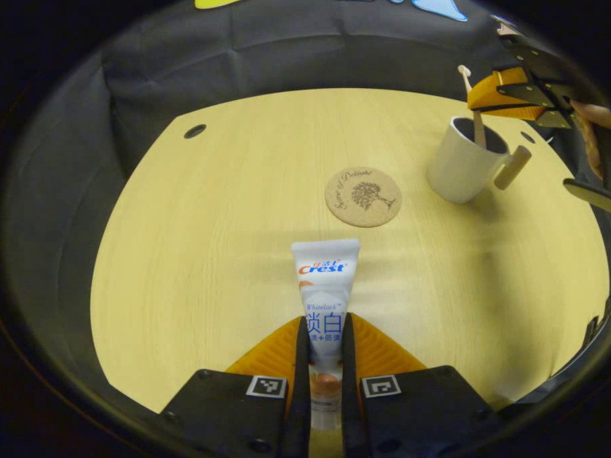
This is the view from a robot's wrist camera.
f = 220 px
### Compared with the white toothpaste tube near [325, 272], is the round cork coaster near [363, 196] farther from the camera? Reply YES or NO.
YES

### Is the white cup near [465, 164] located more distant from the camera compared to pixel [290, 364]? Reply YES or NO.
YES

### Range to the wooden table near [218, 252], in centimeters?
Estimated at 23.7 cm.

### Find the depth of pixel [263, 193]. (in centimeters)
Its depth is about 27.1 cm.

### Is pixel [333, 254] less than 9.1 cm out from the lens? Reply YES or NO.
NO

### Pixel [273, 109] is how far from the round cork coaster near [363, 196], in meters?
About 0.312 m apart.

